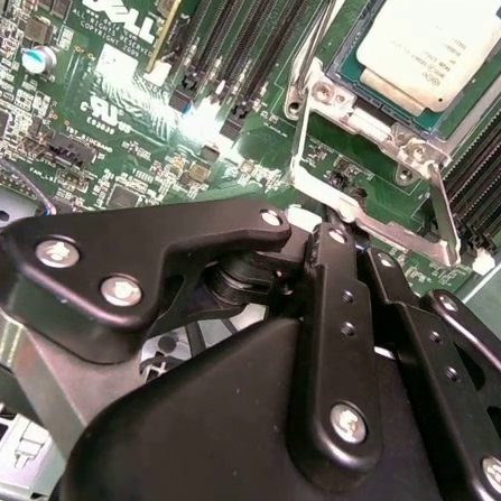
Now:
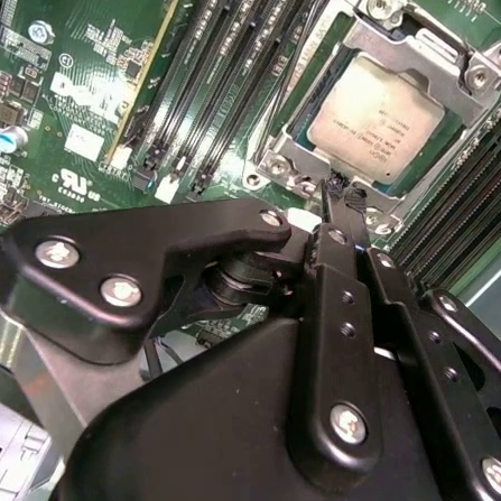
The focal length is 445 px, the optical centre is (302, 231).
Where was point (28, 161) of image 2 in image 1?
[56, 87]
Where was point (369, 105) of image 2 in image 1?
[425, 20]
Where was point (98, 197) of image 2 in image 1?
[129, 129]
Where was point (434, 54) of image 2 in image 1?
out of view
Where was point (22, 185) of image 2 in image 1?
[49, 114]
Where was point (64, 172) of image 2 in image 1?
[94, 99]
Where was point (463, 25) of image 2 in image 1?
out of view
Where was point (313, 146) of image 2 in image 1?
[362, 67]
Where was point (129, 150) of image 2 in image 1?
[168, 66]
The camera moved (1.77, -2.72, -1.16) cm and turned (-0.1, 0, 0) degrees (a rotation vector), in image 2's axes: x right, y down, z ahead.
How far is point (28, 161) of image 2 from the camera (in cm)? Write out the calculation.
Same point in image 1: (56, 87)
Lens distortion: small
Without the rotation = (56, 87) rotated by (0.1, 0, 0) degrees = (56, 86)
Disparity in y = 86 − 161 = -75 px
Pixels from centre = 86 − 231 = -145 px
Depth = (focal length × move down − pixels from centre × move ahead) ÷ disparity = (445 × (-2.72) − (-145) × (-1.16)) ÷ (-75) = (-1210.4 − 168.2) ÷ (-75) = -1378.6 ÷ (-75) = 18.4 cm
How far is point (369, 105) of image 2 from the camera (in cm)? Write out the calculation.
Same point in image 1: (425, 20)
Lens distortion: small
Without the rotation = (425, 20) rotated by (0.1, 0, 0) degrees = (425, 19)
Disparity in y = 19 − 105 = -86 px
Pixels from centre = 19 − 231 = -212 px
Depth = (focal length × move down − pixels from centre × move ahead) ÷ disparity = (445 × (-2.72) − (-212) × (-1.16)) ÷ (-86) = (-1210.4 − 245.92) ÷ (-86) = -1456.32 ÷ (-86) = 16.9 cm
